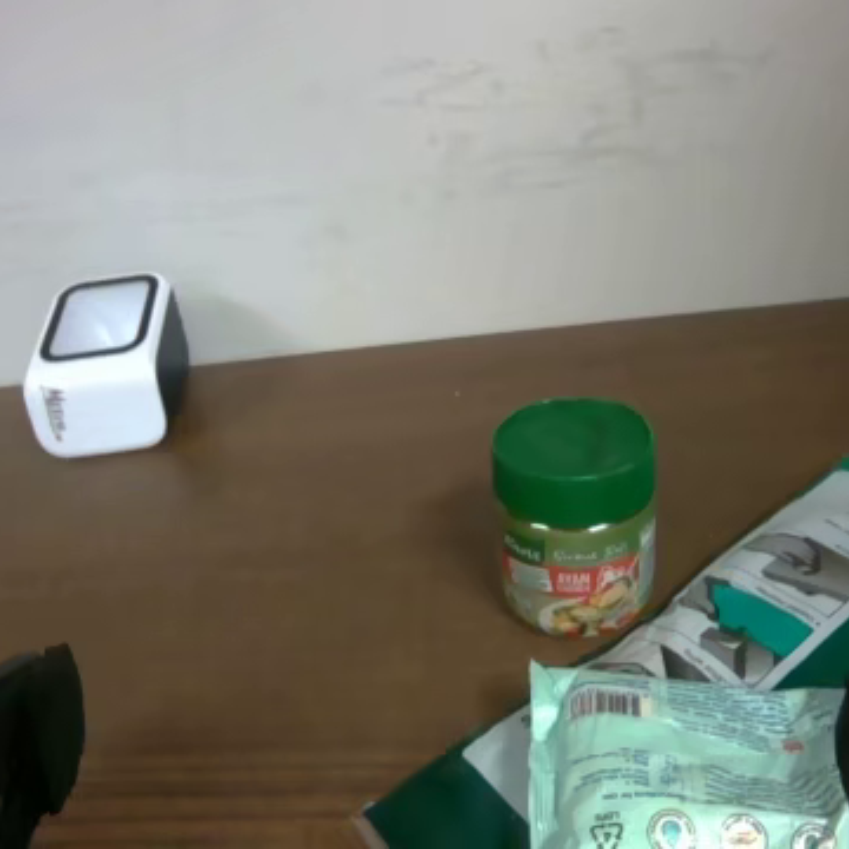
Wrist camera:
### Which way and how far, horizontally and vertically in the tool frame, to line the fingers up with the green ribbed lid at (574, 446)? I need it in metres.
0.052 metres to the right, then 0.062 metres down

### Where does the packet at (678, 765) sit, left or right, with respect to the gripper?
Right

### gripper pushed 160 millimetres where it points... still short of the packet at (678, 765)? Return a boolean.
False

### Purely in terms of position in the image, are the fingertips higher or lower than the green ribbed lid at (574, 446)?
Lower

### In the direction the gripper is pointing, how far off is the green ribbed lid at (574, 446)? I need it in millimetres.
198 millimetres

